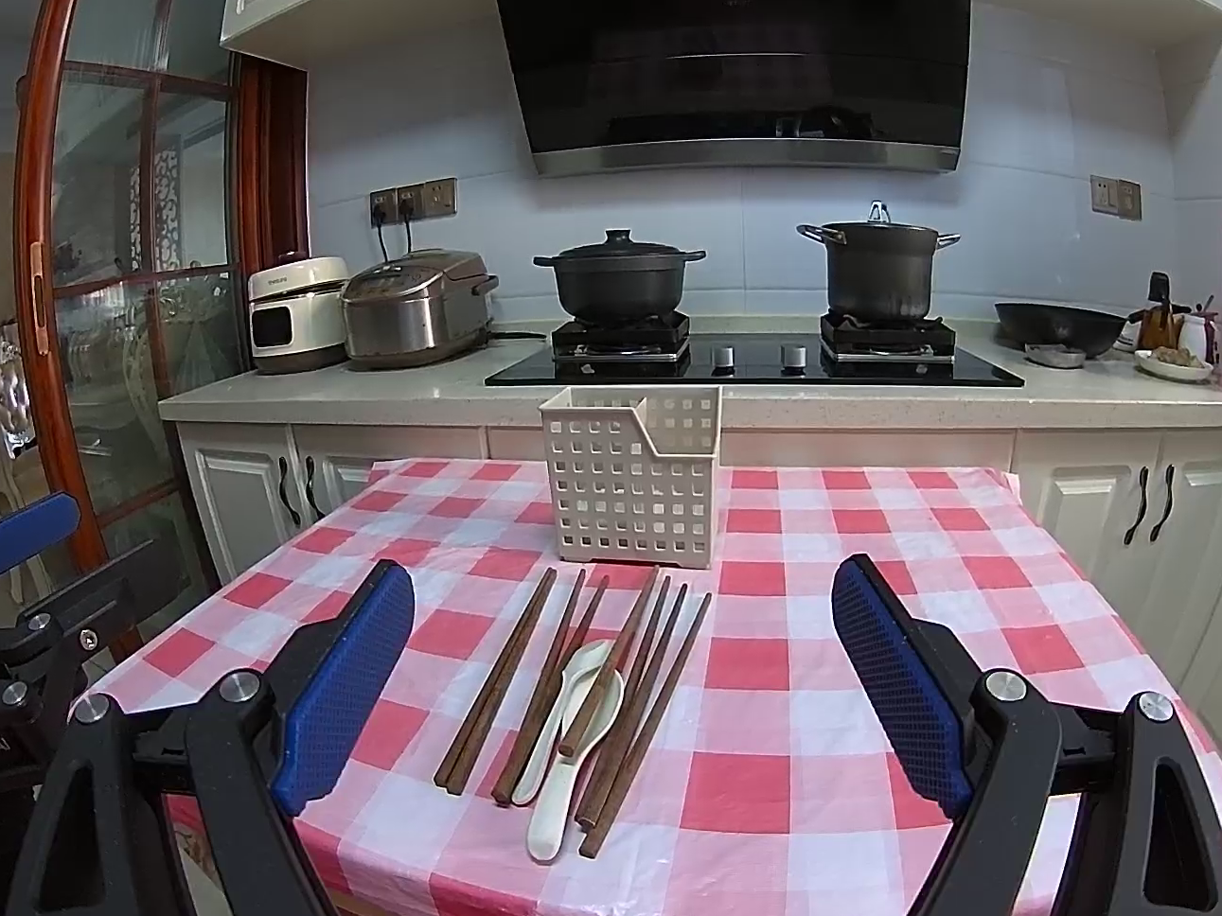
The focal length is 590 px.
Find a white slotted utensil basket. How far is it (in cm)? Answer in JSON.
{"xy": [632, 458], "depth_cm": 48.1}
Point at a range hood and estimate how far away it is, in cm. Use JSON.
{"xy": [691, 9], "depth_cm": 87.9}
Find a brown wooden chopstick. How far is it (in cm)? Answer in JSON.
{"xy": [654, 719], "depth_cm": 31.9}
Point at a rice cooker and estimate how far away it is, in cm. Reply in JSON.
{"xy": [296, 322], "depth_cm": 107.7}
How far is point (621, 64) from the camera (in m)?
0.98
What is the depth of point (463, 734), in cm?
30.6
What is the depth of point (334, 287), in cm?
115.2
